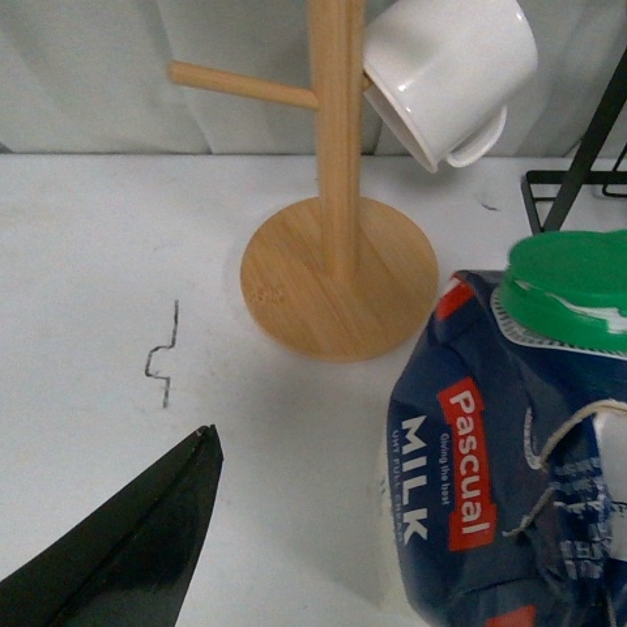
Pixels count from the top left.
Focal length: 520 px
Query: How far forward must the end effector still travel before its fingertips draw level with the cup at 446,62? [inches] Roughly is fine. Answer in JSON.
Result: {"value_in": 6}
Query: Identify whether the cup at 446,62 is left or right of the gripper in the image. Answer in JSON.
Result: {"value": "right"}
